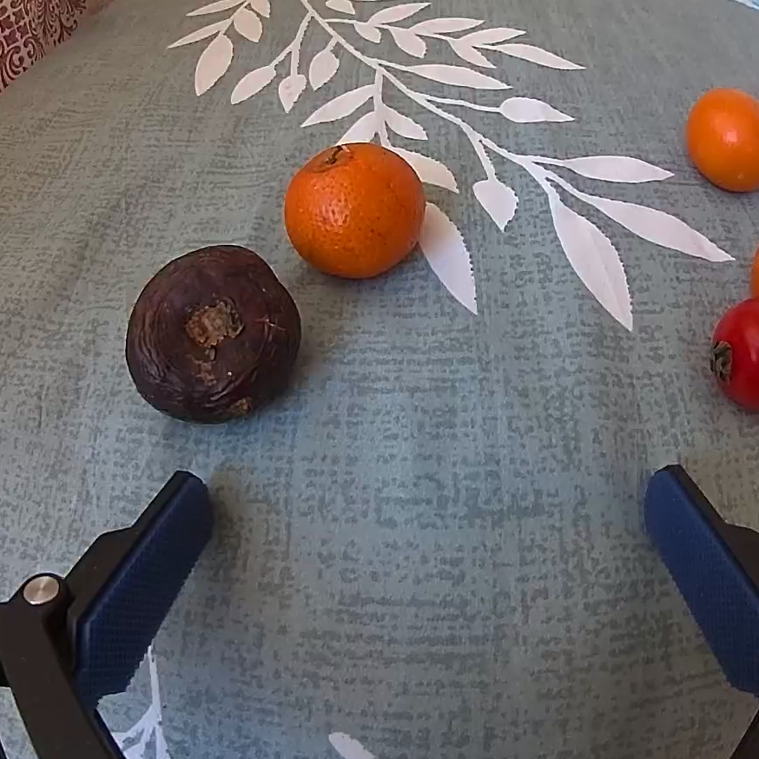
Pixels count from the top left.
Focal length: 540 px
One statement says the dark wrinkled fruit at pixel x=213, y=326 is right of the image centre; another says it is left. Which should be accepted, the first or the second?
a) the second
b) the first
a) the second
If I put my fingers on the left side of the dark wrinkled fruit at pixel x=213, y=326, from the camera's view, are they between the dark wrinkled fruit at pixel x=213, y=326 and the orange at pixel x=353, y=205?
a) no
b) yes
a) no
